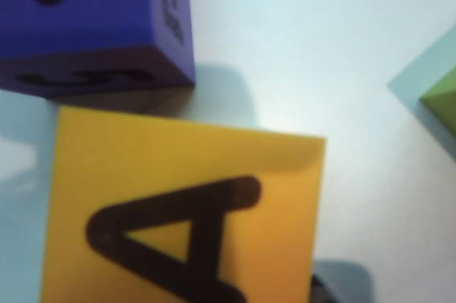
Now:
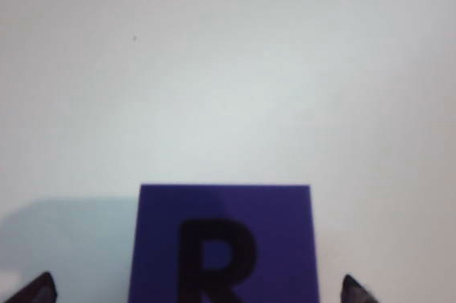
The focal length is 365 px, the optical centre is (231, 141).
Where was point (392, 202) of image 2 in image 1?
out of view
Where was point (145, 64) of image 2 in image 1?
out of view
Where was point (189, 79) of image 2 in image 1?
out of view
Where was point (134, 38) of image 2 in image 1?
out of view
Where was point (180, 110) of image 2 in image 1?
out of view
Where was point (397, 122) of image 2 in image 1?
out of view
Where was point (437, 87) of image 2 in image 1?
out of view
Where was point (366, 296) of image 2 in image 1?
on the gripper
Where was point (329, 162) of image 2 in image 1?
out of view
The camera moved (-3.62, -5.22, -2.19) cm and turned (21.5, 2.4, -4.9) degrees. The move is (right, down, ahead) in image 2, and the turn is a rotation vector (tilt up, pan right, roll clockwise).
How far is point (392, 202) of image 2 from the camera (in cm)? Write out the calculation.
Same point in image 1: out of view, so can't triangulate
Depth ≈ 15.3 cm
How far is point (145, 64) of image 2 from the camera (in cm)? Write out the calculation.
Same point in image 1: out of view, so can't triangulate
Depth ≈ 17.8 cm
